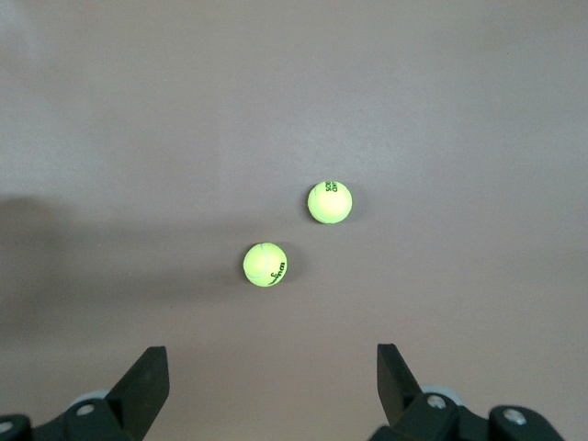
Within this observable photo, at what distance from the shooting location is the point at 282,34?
1.809 feet

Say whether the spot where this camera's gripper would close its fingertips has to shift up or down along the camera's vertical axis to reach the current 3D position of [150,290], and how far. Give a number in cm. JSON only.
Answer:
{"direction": "down", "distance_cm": 5.5}

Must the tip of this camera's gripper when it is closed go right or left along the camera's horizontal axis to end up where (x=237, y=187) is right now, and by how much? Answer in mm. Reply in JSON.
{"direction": "left", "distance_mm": 84}

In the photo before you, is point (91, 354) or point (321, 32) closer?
point (321, 32)

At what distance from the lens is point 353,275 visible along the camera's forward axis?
0.600 meters

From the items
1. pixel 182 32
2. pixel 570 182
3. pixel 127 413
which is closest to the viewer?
pixel 127 413

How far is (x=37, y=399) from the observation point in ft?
1.990

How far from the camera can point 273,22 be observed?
1.801ft

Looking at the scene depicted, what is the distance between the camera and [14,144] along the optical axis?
557 millimetres

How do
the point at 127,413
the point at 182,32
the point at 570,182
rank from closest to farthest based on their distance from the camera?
the point at 127,413
the point at 182,32
the point at 570,182

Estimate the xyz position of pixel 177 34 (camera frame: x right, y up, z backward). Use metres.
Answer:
(-0.184, 0.291, -0.547)

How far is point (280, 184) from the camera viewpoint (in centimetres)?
57.9

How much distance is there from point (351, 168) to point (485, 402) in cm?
48.7

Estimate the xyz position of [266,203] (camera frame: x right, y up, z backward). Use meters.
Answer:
(-0.048, 0.030, -0.582)

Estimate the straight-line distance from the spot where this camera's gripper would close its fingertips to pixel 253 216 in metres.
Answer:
0.429

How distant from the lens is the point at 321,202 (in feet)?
1.725

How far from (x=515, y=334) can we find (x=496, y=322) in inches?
1.73

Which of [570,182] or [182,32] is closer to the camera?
[182,32]

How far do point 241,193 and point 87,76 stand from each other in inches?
11.75

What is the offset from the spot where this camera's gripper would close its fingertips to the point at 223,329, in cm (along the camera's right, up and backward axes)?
(-11.3, -12.3, -44.0)

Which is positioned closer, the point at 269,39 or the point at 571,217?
the point at 269,39

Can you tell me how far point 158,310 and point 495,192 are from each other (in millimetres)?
599

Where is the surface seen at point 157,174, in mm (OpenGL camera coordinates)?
(-223, 77, -570)

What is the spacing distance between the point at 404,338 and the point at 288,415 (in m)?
0.246

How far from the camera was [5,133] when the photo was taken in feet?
1.819

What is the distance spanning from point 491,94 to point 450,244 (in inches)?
9.99

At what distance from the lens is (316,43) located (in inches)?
21.83
